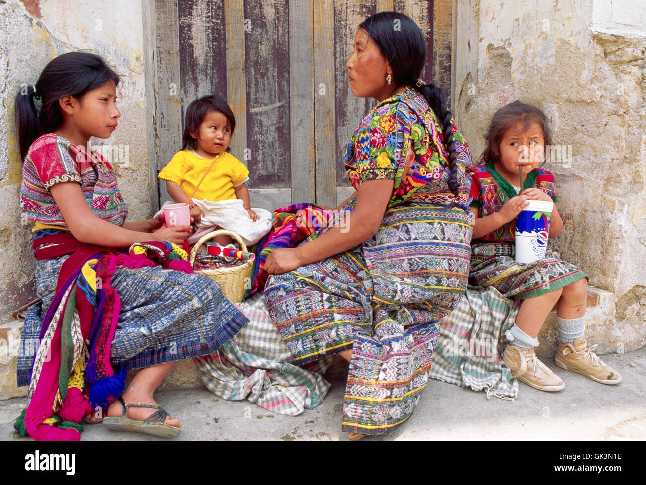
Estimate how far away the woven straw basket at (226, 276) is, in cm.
222.9
